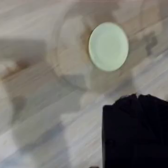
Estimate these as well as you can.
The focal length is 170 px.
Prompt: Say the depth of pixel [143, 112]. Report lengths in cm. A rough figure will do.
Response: 16 centimetres

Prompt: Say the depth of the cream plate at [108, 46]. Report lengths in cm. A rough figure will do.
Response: 42 centimetres

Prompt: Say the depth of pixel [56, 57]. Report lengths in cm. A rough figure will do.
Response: 38 centimetres

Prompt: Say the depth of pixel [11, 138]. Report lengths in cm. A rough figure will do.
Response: 35 centimetres

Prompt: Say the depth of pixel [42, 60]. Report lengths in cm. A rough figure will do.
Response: 36 centimetres

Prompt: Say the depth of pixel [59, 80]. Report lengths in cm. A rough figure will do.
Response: 38 centimetres

